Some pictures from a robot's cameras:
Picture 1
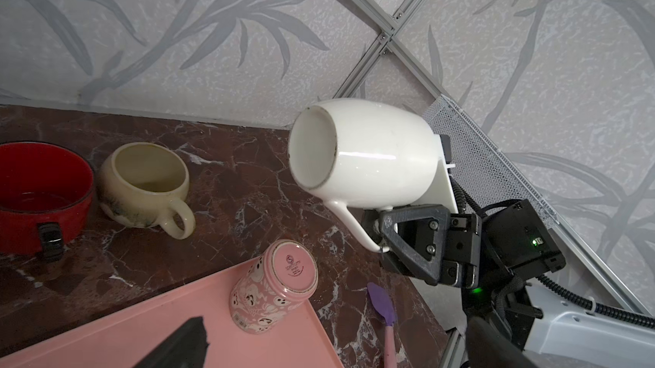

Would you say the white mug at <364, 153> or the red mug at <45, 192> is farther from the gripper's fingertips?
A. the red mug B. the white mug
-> A.
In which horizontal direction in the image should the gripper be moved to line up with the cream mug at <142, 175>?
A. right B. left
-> B.
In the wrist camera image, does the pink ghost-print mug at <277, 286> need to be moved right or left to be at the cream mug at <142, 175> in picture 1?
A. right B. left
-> B.
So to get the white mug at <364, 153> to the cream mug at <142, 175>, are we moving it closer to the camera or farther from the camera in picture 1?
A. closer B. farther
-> B.
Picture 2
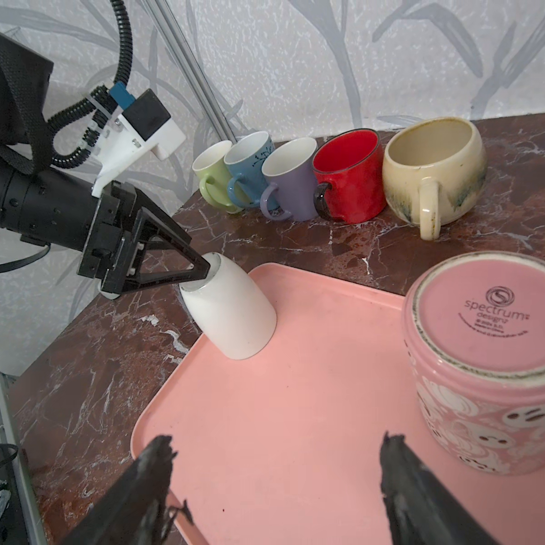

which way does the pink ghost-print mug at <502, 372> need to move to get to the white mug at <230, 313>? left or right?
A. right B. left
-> B.
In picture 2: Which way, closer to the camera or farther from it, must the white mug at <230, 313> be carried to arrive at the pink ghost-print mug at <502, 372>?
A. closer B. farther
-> A.
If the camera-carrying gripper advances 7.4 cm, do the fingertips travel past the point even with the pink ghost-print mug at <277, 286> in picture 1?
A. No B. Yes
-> A.
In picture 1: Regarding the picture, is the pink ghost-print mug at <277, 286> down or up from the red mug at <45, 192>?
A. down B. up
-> A.
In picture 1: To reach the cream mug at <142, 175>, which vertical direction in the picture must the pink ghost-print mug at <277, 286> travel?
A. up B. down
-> A.
